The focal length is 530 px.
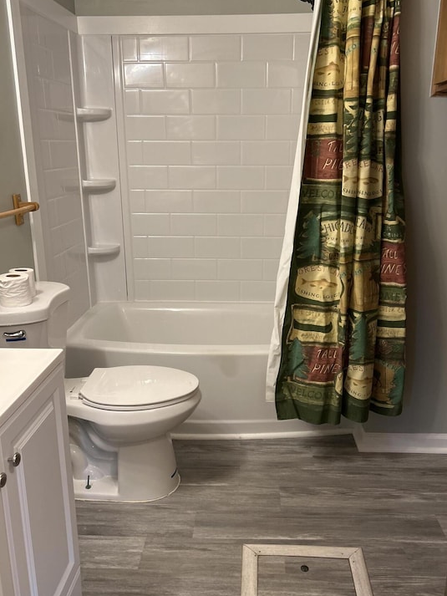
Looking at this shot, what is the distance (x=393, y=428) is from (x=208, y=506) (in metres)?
0.94

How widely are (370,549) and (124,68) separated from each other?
103 inches

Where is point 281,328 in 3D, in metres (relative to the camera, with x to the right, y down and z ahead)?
(0.24, 0.12, 2.18)

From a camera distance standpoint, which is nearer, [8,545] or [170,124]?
[8,545]

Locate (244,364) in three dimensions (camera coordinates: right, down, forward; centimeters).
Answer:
(10, 31, 252)

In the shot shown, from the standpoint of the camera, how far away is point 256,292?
10.5 feet

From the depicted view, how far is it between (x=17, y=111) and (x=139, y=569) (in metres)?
1.82

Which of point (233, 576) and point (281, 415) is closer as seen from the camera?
point (233, 576)

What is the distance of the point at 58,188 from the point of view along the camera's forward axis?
2.67m

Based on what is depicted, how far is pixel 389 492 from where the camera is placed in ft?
7.24

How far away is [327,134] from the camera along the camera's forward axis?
1.98 metres

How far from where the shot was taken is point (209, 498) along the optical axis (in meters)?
2.19

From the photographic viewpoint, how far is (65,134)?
2.76 meters

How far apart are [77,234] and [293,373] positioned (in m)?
1.47

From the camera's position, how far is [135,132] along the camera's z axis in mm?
2999

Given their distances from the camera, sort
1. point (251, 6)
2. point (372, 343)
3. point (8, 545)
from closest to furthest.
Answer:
1. point (8, 545)
2. point (372, 343)
3. point (251, 6)

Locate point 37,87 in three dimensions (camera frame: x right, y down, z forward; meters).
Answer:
(-0.83, -0.94, 2.40)

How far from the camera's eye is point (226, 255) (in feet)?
10.3

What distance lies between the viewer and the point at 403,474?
7.63ft

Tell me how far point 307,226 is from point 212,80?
128 centimetres

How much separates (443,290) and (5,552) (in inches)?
74.0

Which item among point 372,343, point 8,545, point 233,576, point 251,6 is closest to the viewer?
point 8,545

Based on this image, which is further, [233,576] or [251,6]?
[251,6]
